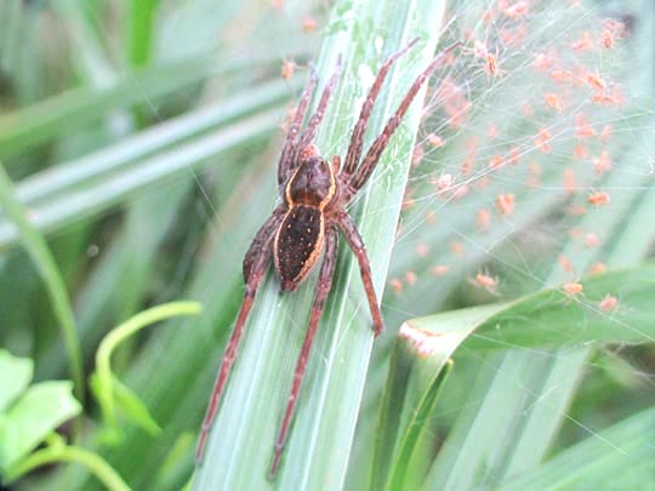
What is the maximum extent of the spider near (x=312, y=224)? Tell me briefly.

Estimated 6.6 centimeters.

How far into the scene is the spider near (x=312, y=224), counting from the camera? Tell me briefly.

The depth is 13.6 centimeters.

